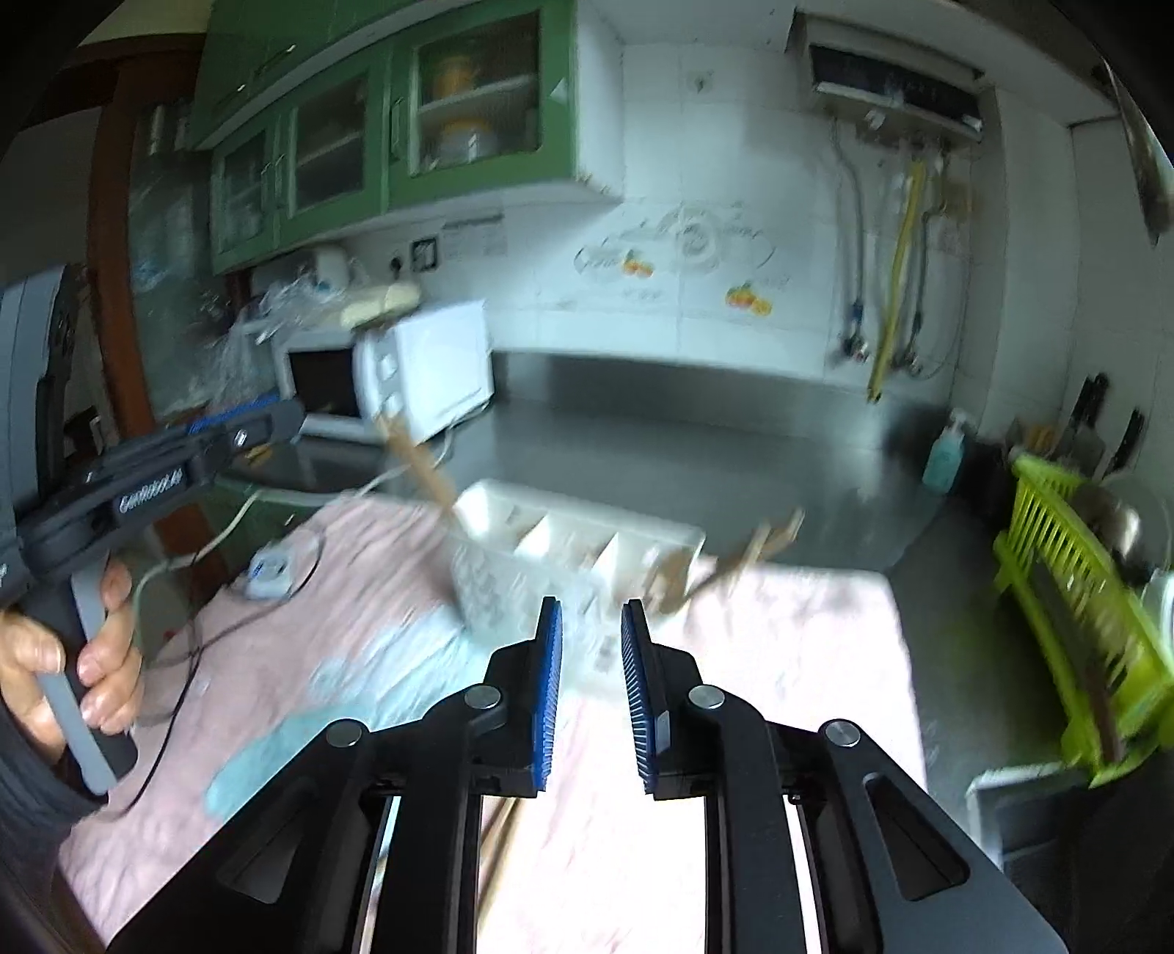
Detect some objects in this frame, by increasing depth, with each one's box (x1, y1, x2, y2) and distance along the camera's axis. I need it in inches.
1. wooden spatula: [376, 414, 458, 520]; 11.7 in
2. white power adapter: [244, 544, 294, 600]; 17.8 in
3. soap dispenser bottle: [922, 409, 966, 495]; 26.2 in
4. clear plastic bag: [258, 272, 347, 329]; 30.8 in
5. yellow gas hose: [867, 159, 926, 403]; 30.9 in
6. white microwave oven: [274, 302, 493, 443]; 32.2 in
7. clear plastic bag: [208, 320, 277, 412]; 36.4 in

